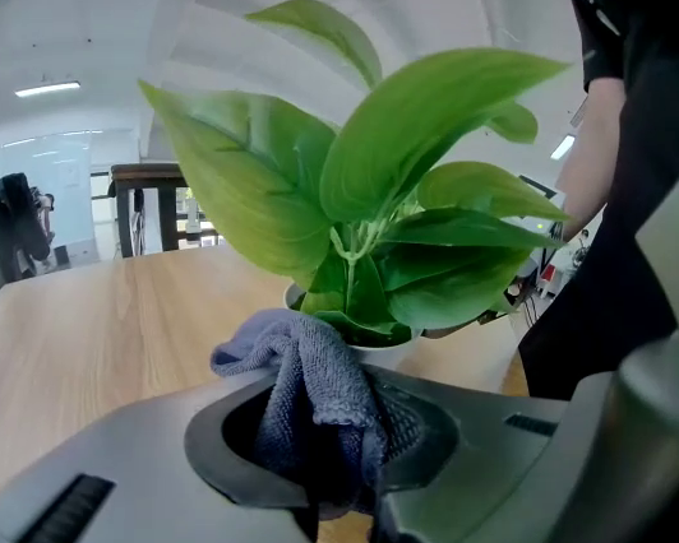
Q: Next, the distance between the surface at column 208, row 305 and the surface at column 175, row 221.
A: Around 48cm.
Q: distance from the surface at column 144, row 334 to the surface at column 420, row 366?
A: Around 37cm.
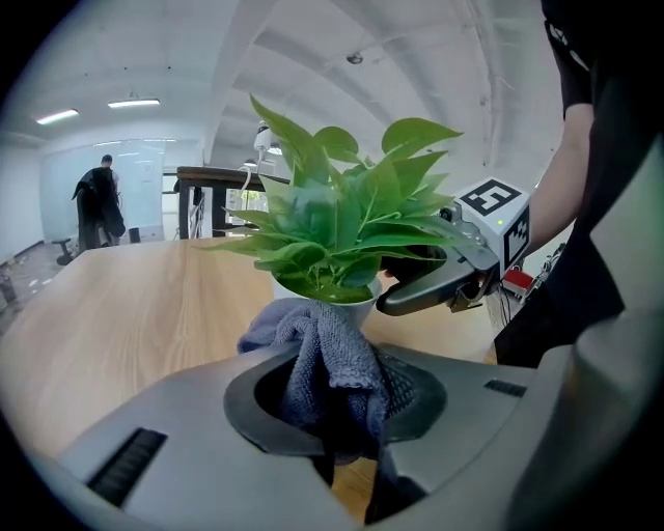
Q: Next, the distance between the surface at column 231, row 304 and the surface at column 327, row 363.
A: Around 21cm.
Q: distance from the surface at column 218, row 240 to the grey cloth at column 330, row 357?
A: Around 62cm.
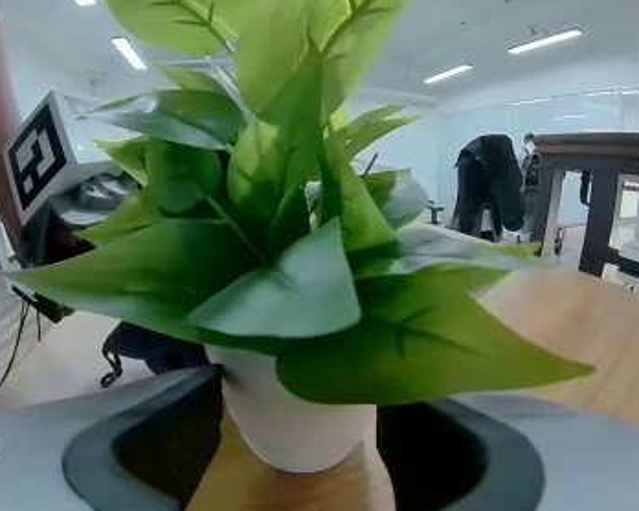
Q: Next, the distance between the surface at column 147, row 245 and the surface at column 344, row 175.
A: Around 8cm.
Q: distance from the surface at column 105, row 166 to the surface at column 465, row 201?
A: Around 202cm.
